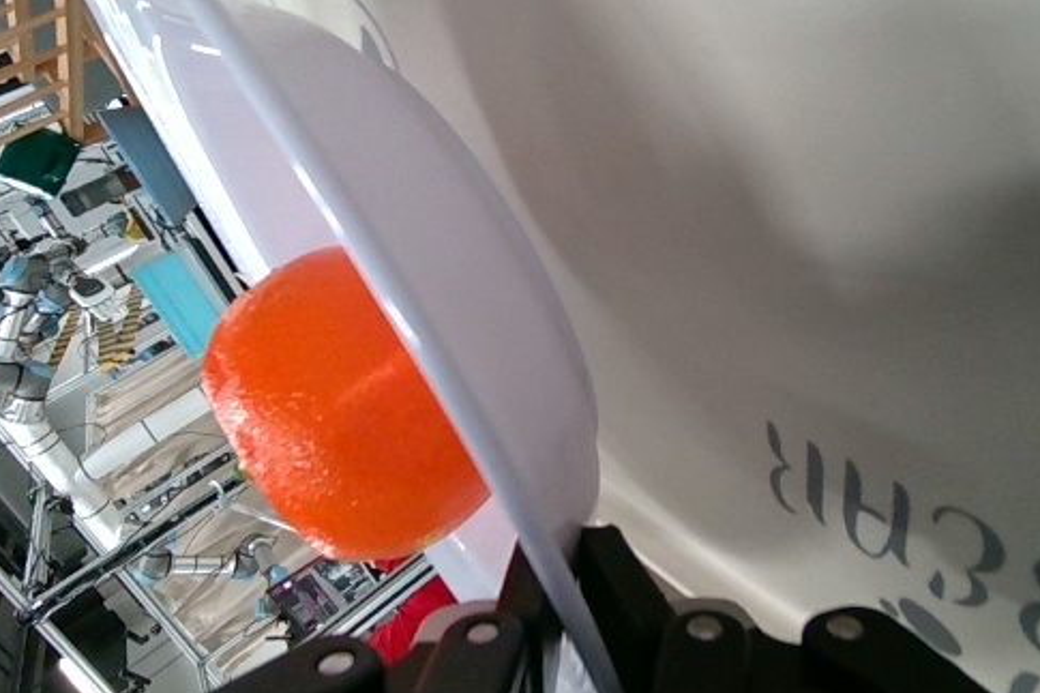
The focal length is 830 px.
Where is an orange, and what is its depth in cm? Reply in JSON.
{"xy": [329, 415], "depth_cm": 16.0}
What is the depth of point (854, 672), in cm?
10.3
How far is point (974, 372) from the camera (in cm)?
12.1
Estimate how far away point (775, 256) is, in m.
0.145
